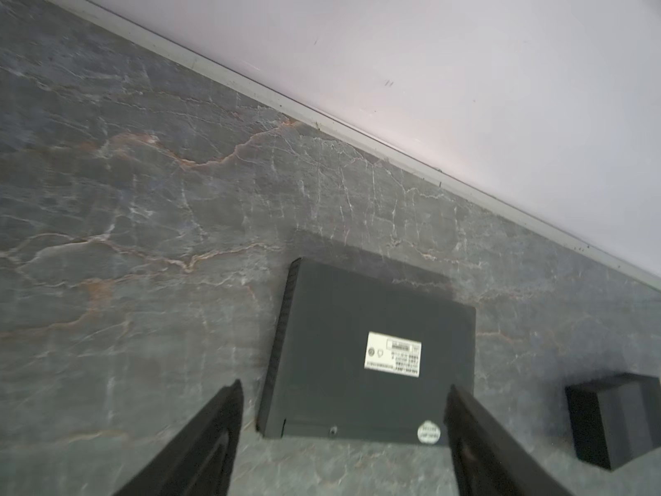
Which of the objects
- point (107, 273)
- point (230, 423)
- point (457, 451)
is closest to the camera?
point (457, 451)

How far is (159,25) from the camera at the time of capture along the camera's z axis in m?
0.20

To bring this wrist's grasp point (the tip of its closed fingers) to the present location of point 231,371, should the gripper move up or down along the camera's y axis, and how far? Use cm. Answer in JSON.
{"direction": "down", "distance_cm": 2.5}

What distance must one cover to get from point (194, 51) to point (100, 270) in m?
0.16

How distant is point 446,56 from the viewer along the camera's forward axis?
0.643 ft

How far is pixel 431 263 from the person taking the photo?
0.26 meters

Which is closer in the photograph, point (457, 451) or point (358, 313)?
point (457, 451)

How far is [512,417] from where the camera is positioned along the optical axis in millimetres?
262

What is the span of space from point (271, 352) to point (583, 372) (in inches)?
14.13

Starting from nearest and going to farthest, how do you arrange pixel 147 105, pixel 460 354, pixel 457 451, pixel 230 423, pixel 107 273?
1. pixel 457 451
2. pixel 230 423
3. pixel 107 273
4. pixel 147 105
5. pixel 460 354

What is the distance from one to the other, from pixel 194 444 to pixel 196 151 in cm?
17.7

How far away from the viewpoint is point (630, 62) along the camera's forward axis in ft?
0.58

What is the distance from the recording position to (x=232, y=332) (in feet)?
0.61

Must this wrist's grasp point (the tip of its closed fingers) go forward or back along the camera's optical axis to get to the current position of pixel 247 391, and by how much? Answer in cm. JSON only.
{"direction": "forward", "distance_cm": 9.0}

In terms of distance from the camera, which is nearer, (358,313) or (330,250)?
(358,313)

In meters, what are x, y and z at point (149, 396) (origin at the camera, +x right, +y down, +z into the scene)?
(-0.103, 0.079, 0.163)

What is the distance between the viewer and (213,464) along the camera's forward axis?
8.3 centimetres

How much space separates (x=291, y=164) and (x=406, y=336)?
15.3 centimetres

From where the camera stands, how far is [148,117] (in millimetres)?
189

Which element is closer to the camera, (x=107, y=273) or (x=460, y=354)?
(x=107, y=273)

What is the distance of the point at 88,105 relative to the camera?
0.582 feet

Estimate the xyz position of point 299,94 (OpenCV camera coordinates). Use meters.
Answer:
(-0.025, -0.120, 0.234)

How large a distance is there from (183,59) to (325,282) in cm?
18.3

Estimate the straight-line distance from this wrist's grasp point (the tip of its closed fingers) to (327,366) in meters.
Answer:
0.09

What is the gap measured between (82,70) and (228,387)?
211 mm

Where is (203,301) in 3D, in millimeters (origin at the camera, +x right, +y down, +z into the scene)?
(-81, 32, 183)

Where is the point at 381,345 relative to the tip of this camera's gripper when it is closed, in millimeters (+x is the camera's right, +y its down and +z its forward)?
(36, 16, 107)
